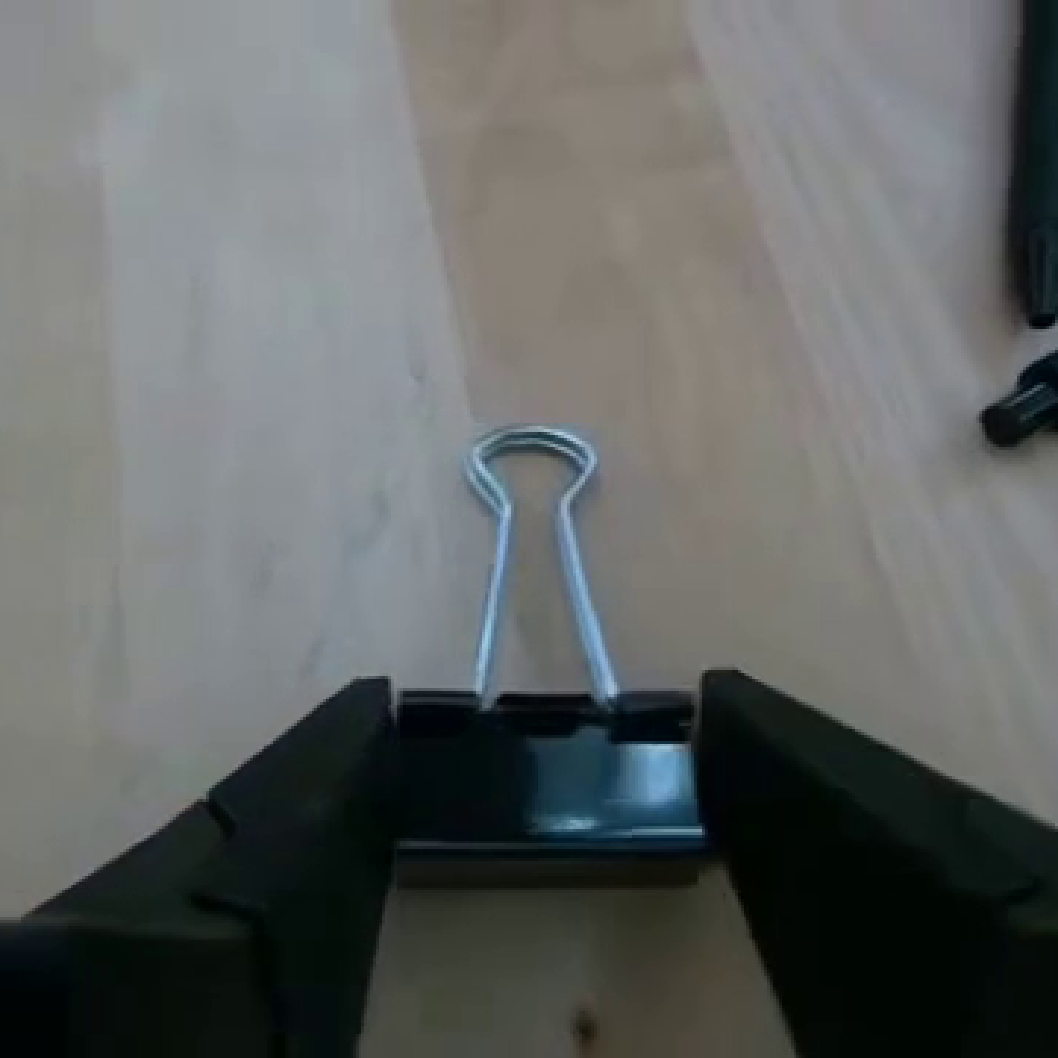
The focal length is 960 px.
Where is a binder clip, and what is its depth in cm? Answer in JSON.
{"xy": [548, 771], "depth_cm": 9.7}
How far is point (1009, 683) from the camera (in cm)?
11.2
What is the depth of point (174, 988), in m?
0.047
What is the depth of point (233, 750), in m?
0.105
